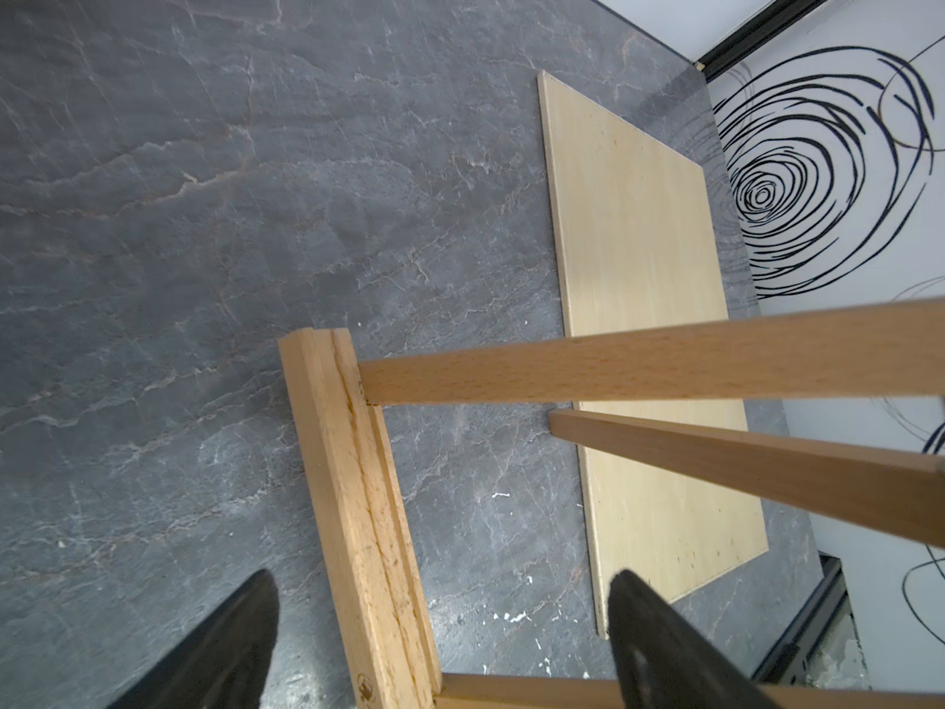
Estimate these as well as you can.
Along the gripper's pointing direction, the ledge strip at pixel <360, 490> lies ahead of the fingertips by 5.8 cm.
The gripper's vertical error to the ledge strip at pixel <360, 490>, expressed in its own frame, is 2.8 cm down.
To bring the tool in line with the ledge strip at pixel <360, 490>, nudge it left.
